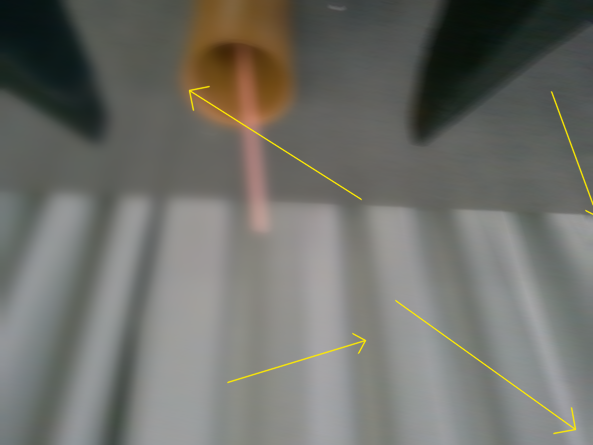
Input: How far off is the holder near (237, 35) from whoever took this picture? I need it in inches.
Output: 9.5 in
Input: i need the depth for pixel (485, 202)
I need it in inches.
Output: 26.2 in
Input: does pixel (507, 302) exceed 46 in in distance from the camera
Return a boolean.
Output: false
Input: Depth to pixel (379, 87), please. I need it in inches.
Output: 17.3 in
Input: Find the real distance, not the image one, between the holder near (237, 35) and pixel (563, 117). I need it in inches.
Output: 18.3 in
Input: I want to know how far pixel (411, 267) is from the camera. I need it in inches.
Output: 23.9 in
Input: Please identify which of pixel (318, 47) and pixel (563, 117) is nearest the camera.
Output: pixel (318, 47)
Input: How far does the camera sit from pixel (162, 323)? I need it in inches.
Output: 20.8 in
